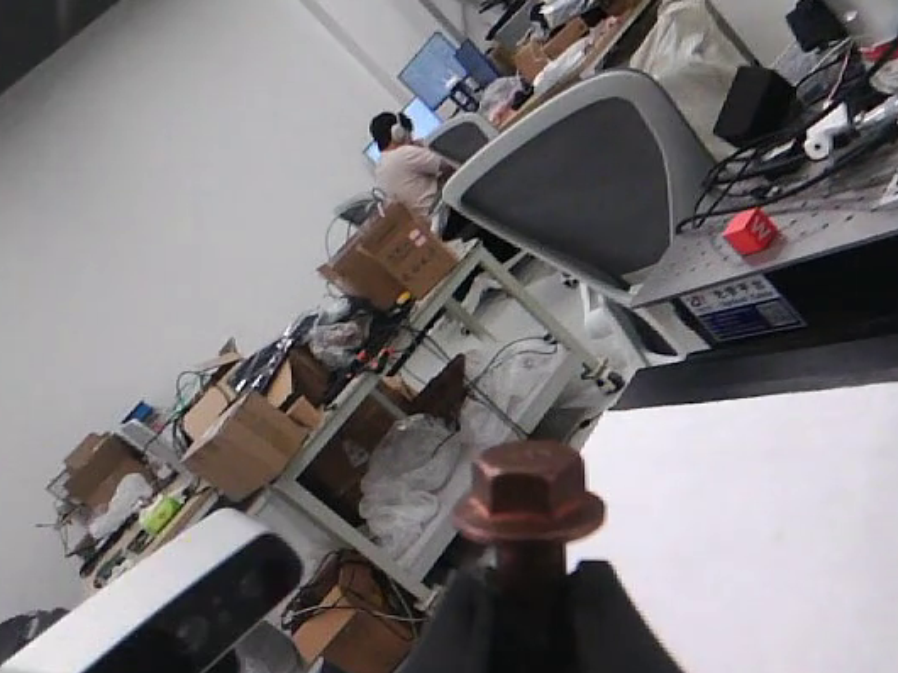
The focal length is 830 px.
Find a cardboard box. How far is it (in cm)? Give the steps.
Position in the image: (368, 645)
Endpoints: (337, 666), (371, 609)
Size in the image = √((371 - 337)² + (666 - 609)²) = 66 px
True size ≈ 19.6 cm
Depth = focal length × true size / size in the image = 830 × 19.6 / 66 = 246.5 cm
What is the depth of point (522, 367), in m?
3.40
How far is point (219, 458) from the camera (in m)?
2.60
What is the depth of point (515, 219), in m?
1.52
